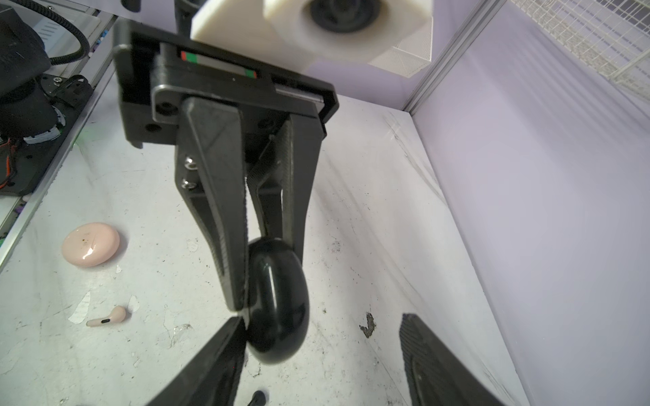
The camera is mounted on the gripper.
Could you tell me the side and height adjustment to line the gripper up with the small dark scrap? Use cm.
7.1 centimeters to the right / 23.1 centimeters down.
After going 20 centimeters forward, am I still short of the small dark scrap? Write 1 for yes and 0 for no.
0
